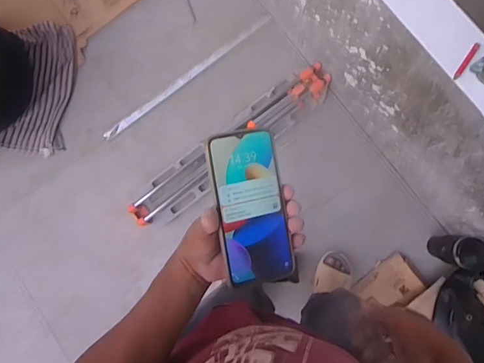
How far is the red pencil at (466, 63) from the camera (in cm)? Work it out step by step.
Edges: (478, 43), (453, 80)
Actual size across the view ≈ 9.1 cm
Apparent size = √((478 − 453)² + (80 − 43)²) = 45 px
Focal length ≈ 410 px
Distance = focal length × actual size ÷ apparent size = 410 × 9.1 ÷ 45 = 82.9 cm
